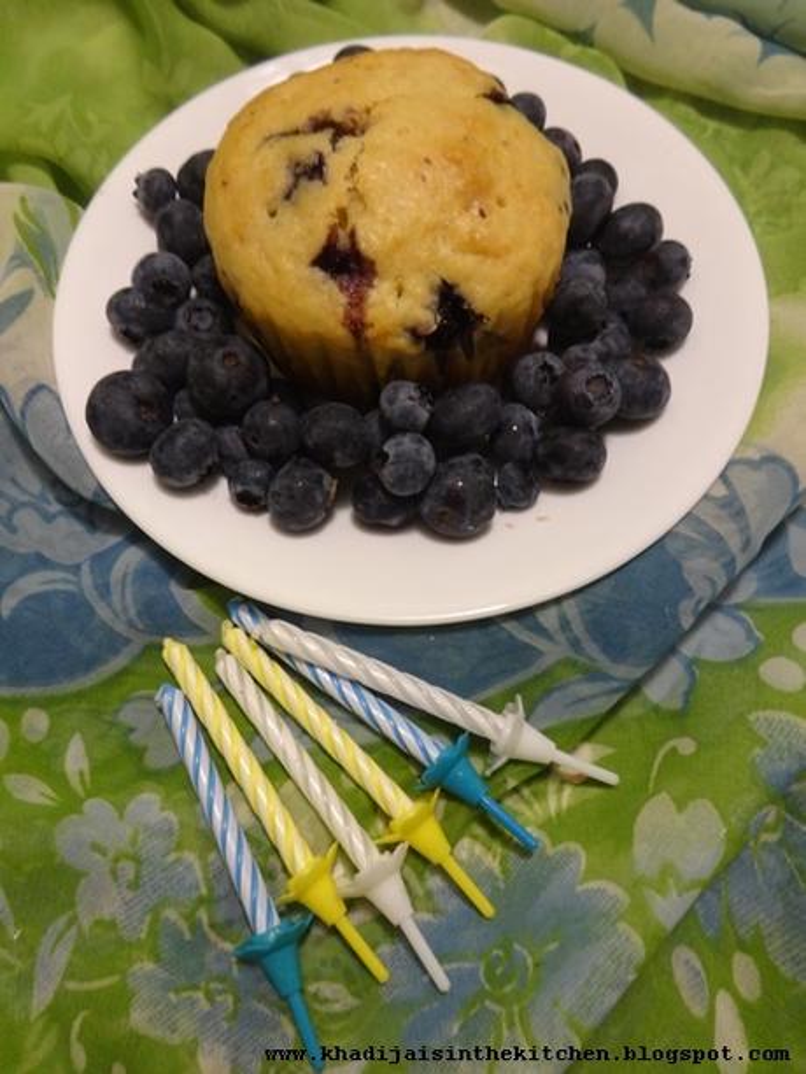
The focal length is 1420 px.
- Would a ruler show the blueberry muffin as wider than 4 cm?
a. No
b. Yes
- b
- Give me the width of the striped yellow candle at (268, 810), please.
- 0.5 cm
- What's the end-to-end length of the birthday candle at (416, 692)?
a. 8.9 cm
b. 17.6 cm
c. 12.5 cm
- a
